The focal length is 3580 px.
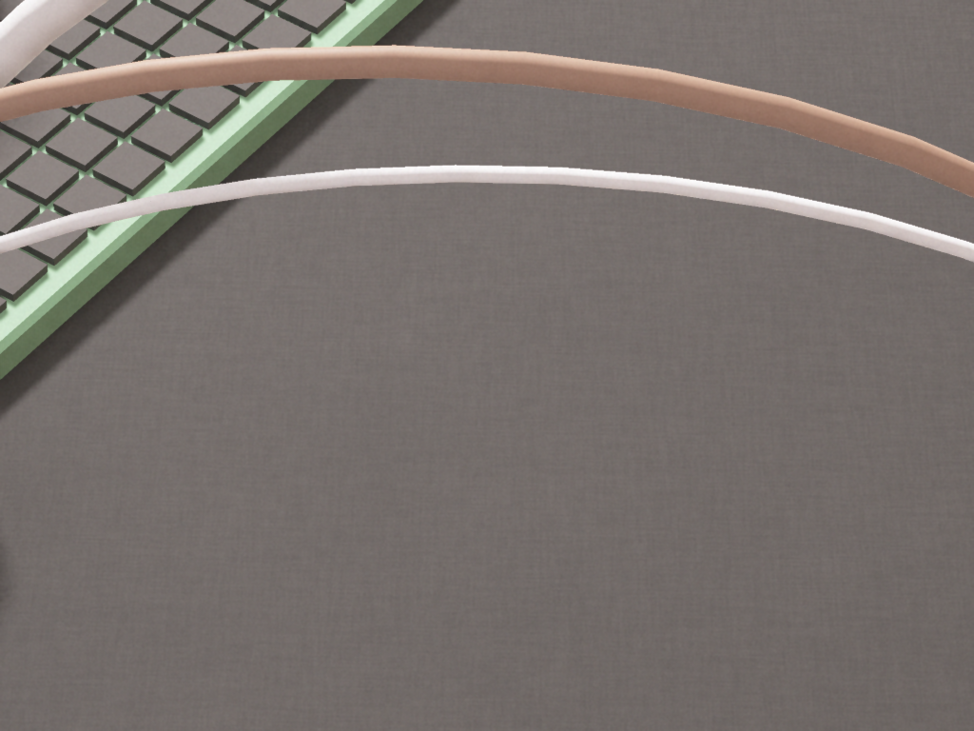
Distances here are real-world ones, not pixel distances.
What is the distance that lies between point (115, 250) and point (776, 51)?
0.237 meters

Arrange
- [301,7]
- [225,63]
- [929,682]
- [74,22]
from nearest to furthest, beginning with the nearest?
[225,63] < [74,22] < [929,682] < [301,7]

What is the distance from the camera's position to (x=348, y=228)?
1121 millimetres

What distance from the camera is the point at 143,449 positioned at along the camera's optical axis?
1054 millimetres

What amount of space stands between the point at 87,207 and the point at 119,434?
0.083 m

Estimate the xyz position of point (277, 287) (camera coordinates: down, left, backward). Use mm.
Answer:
(-24, 65, -1102)

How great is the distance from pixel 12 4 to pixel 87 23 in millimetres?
27

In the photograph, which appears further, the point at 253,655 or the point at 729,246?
the point at 729,246

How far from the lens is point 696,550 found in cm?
102.9

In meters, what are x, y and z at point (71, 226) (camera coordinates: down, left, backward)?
(-0.035, 0.106, -0.912)

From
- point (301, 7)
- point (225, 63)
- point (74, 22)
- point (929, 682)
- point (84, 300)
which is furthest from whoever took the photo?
point (301, 7)

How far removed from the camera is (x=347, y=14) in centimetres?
117.2

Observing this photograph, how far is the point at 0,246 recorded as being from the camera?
919 mm

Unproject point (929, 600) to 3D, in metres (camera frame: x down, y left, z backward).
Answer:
(0.067, -0.126, -1.017)

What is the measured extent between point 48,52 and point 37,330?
0.386 feet

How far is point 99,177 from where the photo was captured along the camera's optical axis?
3.655 ft

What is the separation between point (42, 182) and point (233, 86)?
7.3cm

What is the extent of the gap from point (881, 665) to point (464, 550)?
0.124m

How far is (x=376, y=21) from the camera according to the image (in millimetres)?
1174

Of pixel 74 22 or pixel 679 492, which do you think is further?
pixel 679 492

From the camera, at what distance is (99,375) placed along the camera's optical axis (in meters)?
1.075

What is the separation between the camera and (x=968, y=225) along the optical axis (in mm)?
1126
